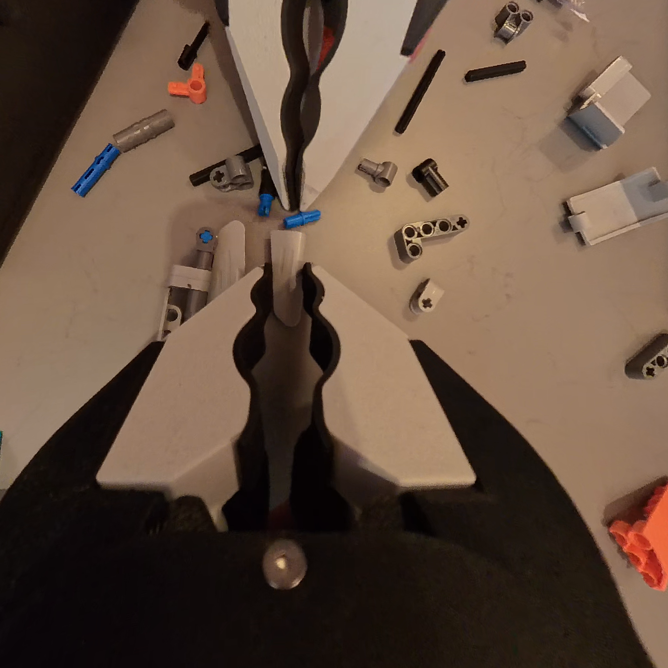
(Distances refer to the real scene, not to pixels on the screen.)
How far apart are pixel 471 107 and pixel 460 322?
0.340 feet

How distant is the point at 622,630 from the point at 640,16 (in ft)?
0.937

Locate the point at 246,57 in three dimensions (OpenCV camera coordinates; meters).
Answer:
(-0.029, -0.091, 0.113)

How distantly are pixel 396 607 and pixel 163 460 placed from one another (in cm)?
4.2

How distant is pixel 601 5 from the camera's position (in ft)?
0.665

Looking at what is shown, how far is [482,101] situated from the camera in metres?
0.182

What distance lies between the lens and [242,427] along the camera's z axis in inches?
2.83

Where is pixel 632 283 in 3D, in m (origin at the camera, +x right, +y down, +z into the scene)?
(0.138, -0.025, 0.196)

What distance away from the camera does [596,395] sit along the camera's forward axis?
0.187 m

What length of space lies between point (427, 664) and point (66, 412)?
138 mm

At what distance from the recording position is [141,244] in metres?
0.139

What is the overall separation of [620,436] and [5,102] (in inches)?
11.06

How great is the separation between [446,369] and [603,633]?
47mm

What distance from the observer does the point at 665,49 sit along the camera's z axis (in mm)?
211

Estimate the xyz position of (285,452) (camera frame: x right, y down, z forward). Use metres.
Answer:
(-0.021, 0.046, 0.151)

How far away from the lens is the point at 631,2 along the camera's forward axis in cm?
20.8

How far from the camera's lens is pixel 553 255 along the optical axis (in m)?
0.186

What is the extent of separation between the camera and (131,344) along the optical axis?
0.137 meters
